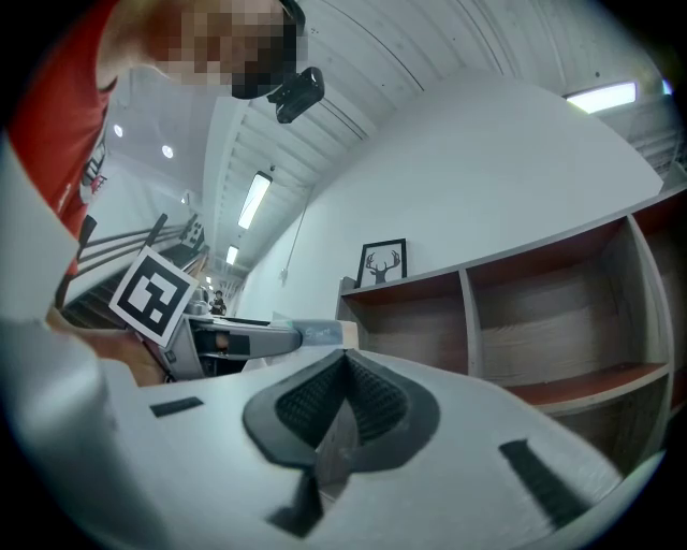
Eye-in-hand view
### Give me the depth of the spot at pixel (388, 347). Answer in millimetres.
The depth is 415 millimetres.

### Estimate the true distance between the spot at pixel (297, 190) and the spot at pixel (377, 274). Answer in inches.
The distance is about 82.2 inches.

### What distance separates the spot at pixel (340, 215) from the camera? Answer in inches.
38.9 inches, roughly.

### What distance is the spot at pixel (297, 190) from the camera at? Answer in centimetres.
About 207.0 centimetres from the camera.

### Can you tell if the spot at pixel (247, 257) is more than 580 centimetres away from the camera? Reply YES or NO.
NO

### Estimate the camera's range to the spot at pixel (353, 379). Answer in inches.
It's roughly 3.7 inches from the lens.

